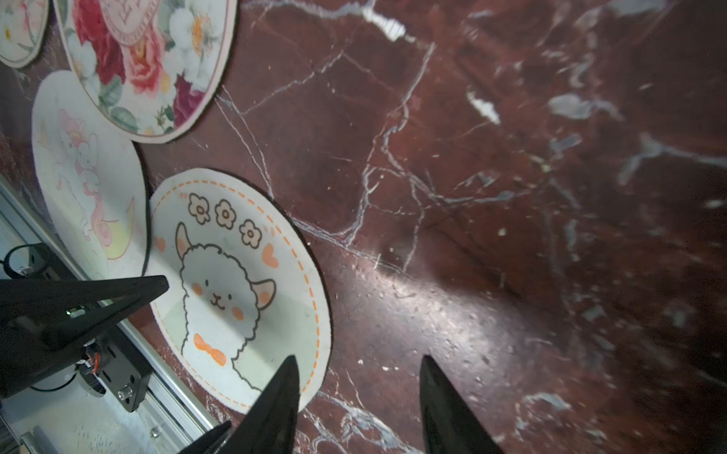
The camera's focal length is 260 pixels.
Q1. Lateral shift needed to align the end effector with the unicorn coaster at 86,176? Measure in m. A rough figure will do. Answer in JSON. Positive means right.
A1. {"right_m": -0.24}

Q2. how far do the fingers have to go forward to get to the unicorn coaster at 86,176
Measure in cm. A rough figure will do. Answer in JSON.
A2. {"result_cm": 15}

